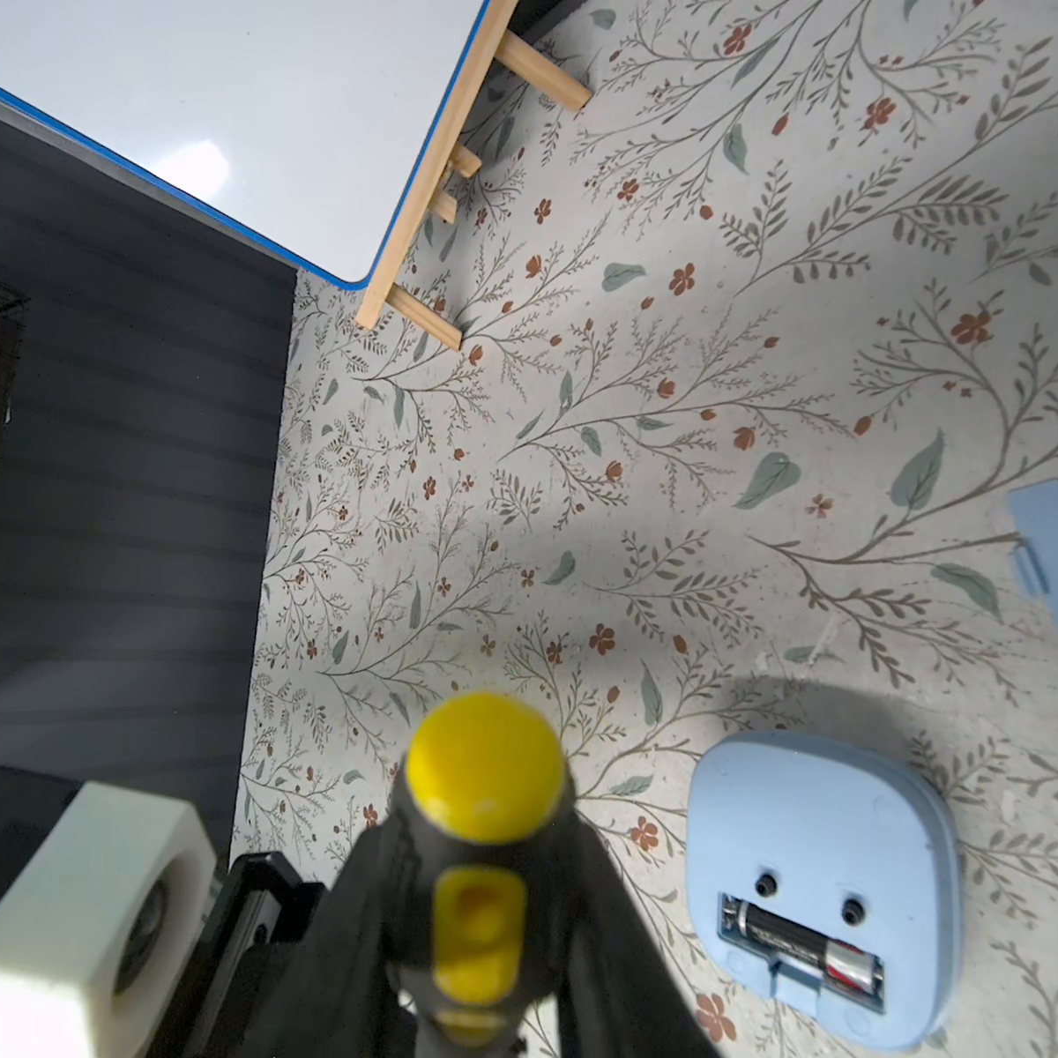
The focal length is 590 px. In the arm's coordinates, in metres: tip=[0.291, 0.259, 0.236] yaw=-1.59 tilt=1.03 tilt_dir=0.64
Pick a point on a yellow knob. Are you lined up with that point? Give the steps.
Yellow knob: pixel (484, 762)
Going straight down, the gripper lands at: (852, 768)
Gap right in the picture ≈ 0.023 m (as if seen from straight overhead; perspective puts the point's pixel left of the landing spot)
Gap up in the picture ≈ 0.015 m
Picture right, in the arm's axes = (cos(yaw), sin(yaw)) = (cos(-1.59), sin(-1.59)) = (-0.019, -1.000)
Picture up, in the arm's axes = (-sin(yaw), cos(yaw)) = (1.000, -0.019)
Move = gap right * picture right + gap up * picture up = 0.023 * (-0.019, -1.000) + 0.015 * (1.000, -0.019) = (0.015, -0.023) m
Target = tip + move = (0.291, 0.259) + (0.015, -0.023) = (0.306, 0.236) m
Distance to move = sqrt(0.015^2 + (-0.023)^2) = 0.027 m
Lined up (within 0.02 m)? 0.027 >= 0.02, so no
